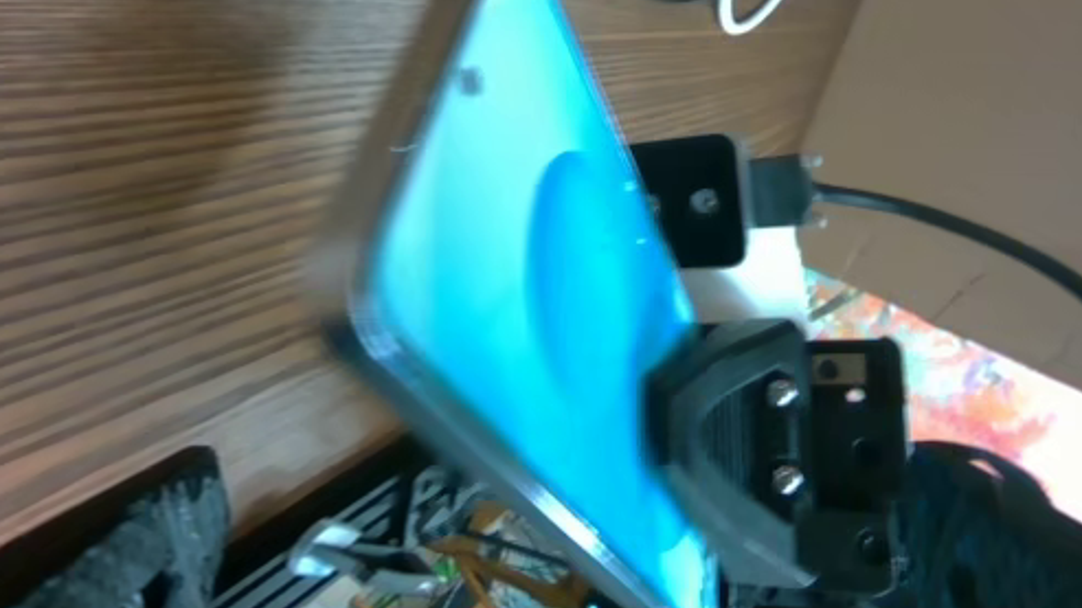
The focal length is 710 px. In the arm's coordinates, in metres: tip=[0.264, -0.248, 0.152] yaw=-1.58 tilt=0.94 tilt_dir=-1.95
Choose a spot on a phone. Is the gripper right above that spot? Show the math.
Phone: pixel (501, 295)
Going straight down, the gripper lands at: (550, 474)
Offset right in the picture: about 0.006 m, ignoring height (the point only appears left of the landing spot because of the viewpoint)
Offset up in the picture: about 0.023 m
Picture right, in the arm's axes = (cos(yaw), sin(yaw)) = (cos(-1.58), sin(-1.58)) = (-0.009, -1.000)
Picture up, in the arm's axes = (-sin(yaw), cos(yaw)) = (1.000, -0.009)
Move = offset right * picture right + offset up * picture up = 0.006 * (-0.009, -1.000) + 0.023 * (1.000, -0.009) = (0.023, -0.006) m
Target = tip + move = (0.264, -0.248) + (0.023, -0.006) = (0.287, -0.254) m
Distance to move = sqrt(0.023^2 + (-0.006)^2) = 0.024 m
Lined up (within 0.02 m)? 0.024 >= 0.02, so no
